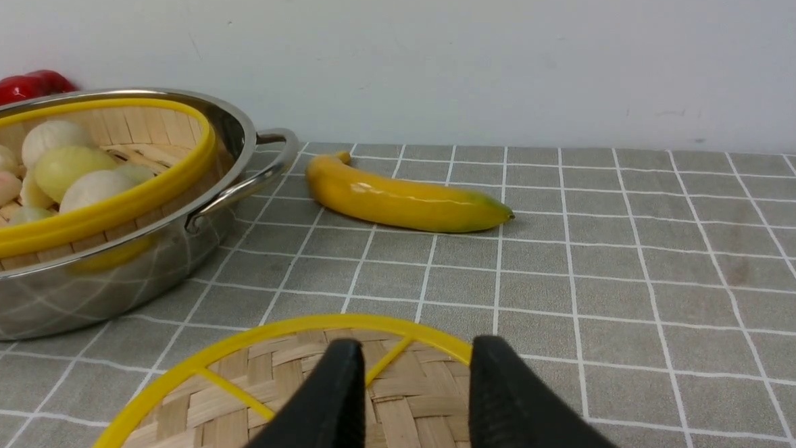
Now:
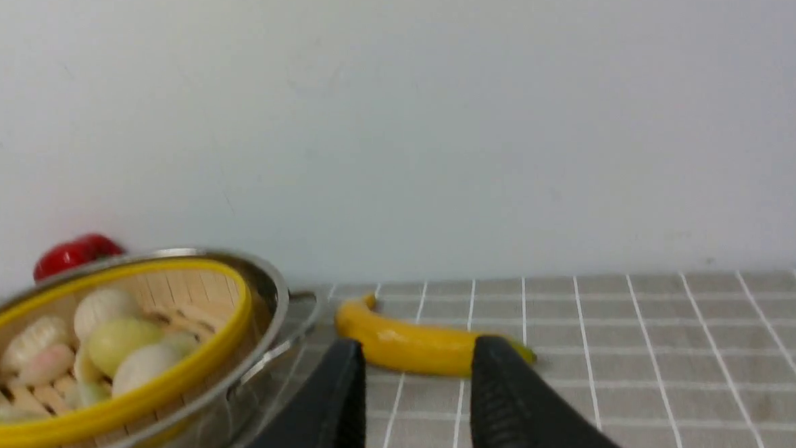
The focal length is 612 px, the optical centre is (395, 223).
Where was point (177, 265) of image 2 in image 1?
[136, 103]
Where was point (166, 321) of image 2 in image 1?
[123, 159]
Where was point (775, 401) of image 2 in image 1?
[753, 267]
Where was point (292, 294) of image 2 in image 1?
[260, 137]
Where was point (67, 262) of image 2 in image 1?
[17, 95]
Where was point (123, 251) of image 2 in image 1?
[78, 89]
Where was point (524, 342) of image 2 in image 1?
[502, 203]
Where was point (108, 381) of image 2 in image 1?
[56, 206]
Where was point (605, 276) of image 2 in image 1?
[591, 148]
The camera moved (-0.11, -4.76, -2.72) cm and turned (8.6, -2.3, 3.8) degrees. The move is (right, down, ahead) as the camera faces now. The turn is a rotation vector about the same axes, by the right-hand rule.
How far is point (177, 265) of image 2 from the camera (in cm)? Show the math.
Match in image 1: (136, 103)
Lens distortion: small
Corrected for the turn = (136, 103) rotated by (-8.6, 2.3, -3.8) degrees = (164, 213)
Parallax in y = 213 − 265 = -52 px
Pixels from centre = 213 − 223 = -10 px
Depth = (focal length × move down − pixels from centre × move ahead) ÷ parallax = (612 × (-4.76) − (-10) × (-2.72)) ÷ (-52) = (-2913.12 − 27.2) ÷ (-52) = -2940.32 ÷ (-52) = 56.5 cm
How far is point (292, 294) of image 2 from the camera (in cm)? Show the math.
Match in image 1: (260, 137)
Lens distortion: small
Corrected for the turn = (260, 137) rotated by (-8.6, 2.3, -3.8) degrees = (284, 238)
Parallax in y = 238 − 294 = -56 px
Pixels from centre = 238 − 223 = 15 px
Depth = (focal length × move down − pixels from centre × move ahead) ÷ parallax = (612 × (-4.76) − 15 × (-2.72)) ÷ (-56) = (-2913.12 − (-40.8)) ÷ (-56) = -2872.32 ÷ (-56) = 51.3 cm
